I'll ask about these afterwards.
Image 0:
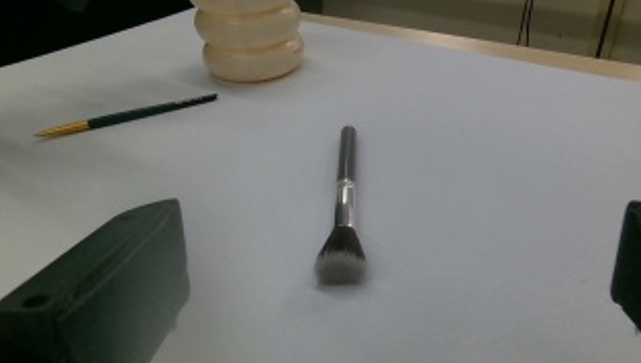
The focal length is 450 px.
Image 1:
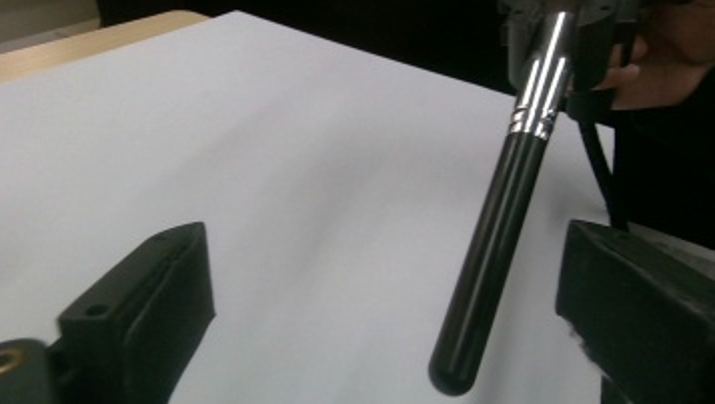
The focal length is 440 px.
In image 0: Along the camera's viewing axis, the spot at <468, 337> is 18.8 centimeters out.
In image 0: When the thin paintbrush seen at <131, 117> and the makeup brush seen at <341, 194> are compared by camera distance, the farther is the thin paintbrush.
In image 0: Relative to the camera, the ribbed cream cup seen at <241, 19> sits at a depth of 40.2 centimeters.
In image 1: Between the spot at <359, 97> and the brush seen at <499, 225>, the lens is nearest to the brush seen at <499, 225>.
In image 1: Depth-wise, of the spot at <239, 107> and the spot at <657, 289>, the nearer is the spot at <657, 289>.
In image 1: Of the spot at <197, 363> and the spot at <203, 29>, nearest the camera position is the spot at <197, 363>.
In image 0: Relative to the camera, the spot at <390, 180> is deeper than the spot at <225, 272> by 5.1 centimeters.
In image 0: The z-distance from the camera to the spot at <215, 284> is 23.1 centimeters.
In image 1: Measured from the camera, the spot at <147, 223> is 26.3 centimeters away.
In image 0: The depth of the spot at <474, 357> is 18.0 centimeters.
